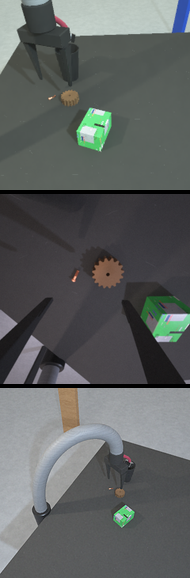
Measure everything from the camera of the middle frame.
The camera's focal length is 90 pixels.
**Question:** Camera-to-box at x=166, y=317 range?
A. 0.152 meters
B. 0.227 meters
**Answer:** A.

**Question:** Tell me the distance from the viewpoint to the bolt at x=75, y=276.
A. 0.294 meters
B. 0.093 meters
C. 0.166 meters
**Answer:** C.

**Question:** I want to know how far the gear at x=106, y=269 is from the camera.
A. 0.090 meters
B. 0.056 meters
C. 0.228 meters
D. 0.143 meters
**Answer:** D.

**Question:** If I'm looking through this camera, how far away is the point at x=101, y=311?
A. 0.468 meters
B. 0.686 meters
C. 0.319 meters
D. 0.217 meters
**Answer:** D.

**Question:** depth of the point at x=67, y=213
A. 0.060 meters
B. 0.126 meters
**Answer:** B.

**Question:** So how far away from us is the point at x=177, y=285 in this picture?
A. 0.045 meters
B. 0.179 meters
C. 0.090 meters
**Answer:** B.

